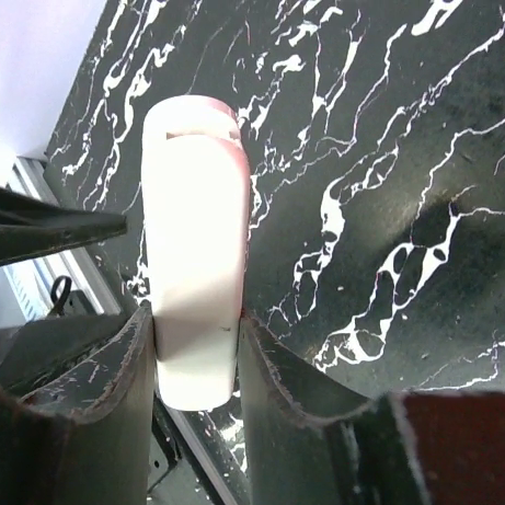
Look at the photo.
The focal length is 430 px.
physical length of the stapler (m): 0.103
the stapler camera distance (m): 0.119
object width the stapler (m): 0.028
